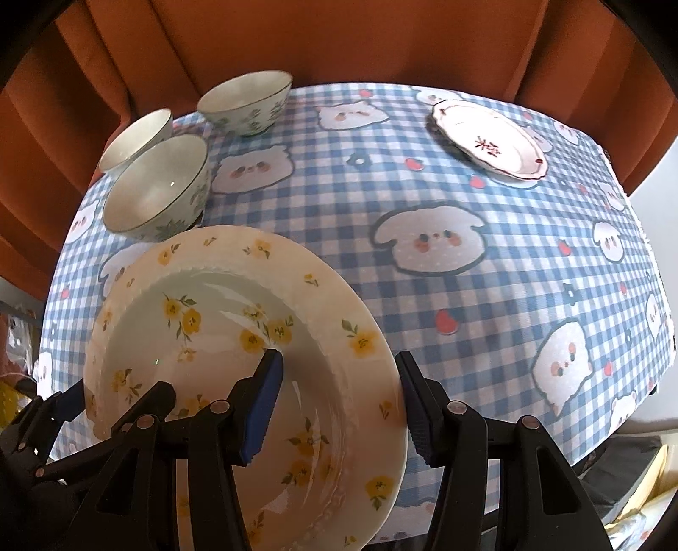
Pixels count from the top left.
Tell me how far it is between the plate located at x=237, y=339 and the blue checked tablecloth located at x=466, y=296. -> 18.5 cm.
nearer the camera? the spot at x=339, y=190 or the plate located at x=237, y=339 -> The plate located at x=237, y=339.
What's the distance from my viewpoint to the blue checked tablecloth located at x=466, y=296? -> 21.0 cm.
